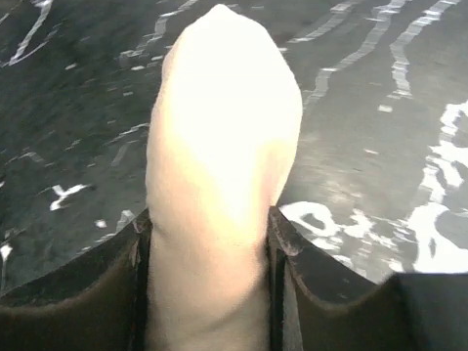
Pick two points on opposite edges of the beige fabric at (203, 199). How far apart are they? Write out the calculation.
Real span ≈ 3.3 cm
Edges: (146, 192), (267, 207)
Apparent span = √((267 - 146)² + (207 - 192)²) = 122 px
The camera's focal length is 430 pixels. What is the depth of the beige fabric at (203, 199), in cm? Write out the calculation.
Depth = focal length × real span / apparent span = 430 × 3.3 / 122 = 11.6 cm
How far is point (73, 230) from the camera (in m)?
0.17
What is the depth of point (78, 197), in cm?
17.5
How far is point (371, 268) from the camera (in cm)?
16.1
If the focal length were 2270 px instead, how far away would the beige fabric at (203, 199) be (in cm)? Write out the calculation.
Depth = focal length × real span / apparent span = 2270 × 3.3 / 122 = 61.4 cm
